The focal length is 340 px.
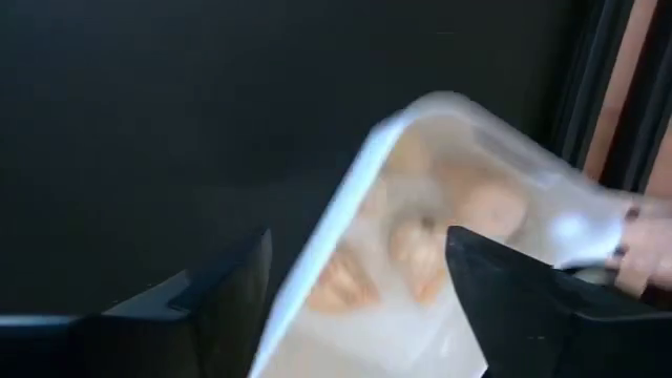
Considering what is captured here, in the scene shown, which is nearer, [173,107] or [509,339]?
[509,339]

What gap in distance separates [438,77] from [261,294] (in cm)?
19.9

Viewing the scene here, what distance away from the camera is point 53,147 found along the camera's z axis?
0.220 m

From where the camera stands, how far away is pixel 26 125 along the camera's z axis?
0.215m

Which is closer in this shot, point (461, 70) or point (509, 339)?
point (509, 339)

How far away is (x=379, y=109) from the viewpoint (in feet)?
0.778

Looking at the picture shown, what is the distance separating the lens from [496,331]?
0.265 feet

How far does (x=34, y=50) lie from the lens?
0.676 feet

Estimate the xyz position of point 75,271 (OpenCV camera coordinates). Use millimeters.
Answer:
(-184, 58, 238)

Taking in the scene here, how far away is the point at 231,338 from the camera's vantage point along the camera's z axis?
75 millimetres

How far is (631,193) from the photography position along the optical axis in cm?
24.5

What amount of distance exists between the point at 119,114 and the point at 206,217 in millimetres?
87

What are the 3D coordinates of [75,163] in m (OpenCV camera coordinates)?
(-0.173, -0.017, 0.224)

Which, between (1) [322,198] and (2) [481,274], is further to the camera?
(1) [322,198]

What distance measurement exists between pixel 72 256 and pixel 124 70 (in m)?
0.133

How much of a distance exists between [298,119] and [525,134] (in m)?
0.165

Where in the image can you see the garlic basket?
(347, 222)

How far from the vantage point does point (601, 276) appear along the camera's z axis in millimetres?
198
